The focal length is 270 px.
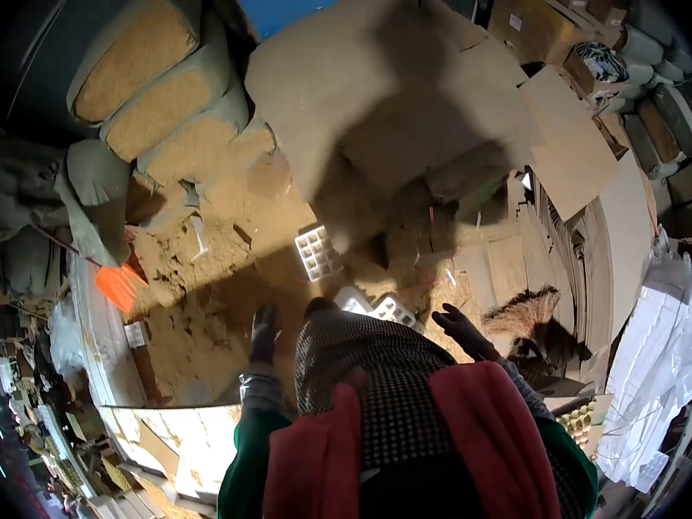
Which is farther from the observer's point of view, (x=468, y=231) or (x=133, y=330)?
(x=133, y=330)

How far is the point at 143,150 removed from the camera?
80.4 centimetres

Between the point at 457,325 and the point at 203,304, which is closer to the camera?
the point at 457,325

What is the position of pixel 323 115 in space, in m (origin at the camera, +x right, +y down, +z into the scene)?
(-0.074, -0.488, 0.805)

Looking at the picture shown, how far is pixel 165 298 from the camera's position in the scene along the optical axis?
152.3cm

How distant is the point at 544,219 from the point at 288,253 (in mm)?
1314

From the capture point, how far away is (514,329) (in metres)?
1.075

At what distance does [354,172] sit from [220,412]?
876 millimetres

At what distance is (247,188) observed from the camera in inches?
55.97

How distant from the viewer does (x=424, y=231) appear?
3.442ft

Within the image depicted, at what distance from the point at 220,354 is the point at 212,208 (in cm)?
94.3

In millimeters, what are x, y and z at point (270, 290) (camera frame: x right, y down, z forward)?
(-422, 173, 1442)

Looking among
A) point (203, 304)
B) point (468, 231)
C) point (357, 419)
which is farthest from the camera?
point (203, 304)

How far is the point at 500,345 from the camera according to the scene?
1160 millimetres

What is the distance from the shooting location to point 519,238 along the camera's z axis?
1086 millimetres

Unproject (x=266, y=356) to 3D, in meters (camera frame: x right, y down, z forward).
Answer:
(-0.168, 0.206, 0.522)

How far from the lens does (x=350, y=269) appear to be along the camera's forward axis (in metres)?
1.303

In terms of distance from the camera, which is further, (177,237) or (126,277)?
(126,277)

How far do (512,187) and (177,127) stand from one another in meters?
1.550

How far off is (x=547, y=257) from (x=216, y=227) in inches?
74.48

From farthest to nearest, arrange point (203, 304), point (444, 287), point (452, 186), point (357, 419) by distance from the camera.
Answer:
point (203, 304)
point (444, 287)
point (452, 186)
point (357, 419)

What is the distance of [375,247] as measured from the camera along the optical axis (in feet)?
3.957

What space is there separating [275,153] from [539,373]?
1.783 meters
